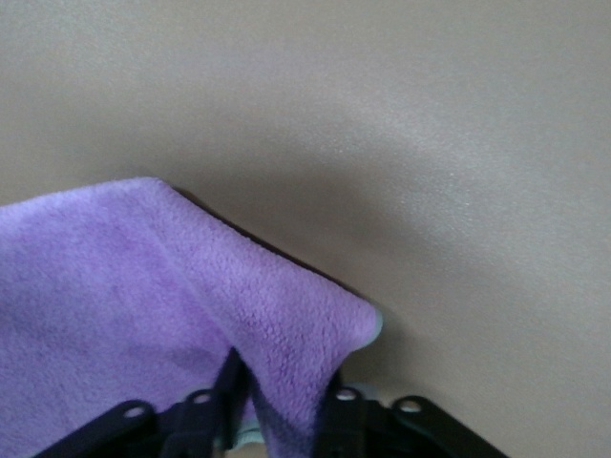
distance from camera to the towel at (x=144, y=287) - 14.1 cm
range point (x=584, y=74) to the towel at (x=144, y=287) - 18.0 cm
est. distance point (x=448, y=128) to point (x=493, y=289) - 6.6 cm
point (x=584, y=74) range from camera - 13.1 cm
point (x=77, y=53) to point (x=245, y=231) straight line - 10.0 cm
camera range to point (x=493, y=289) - 14.6 cm
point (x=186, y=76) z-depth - 14.6 cm
